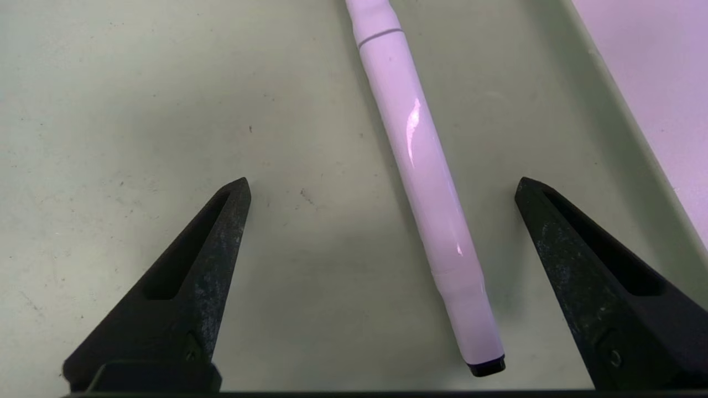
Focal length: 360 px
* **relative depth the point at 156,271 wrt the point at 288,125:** -0.051 metres
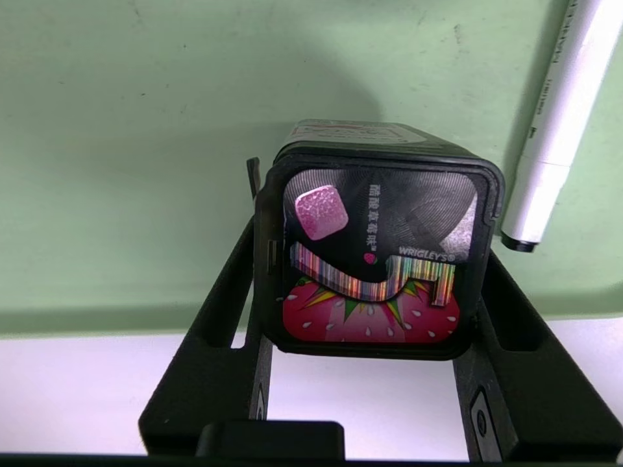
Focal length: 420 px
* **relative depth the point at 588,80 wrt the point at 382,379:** -0.065 metres
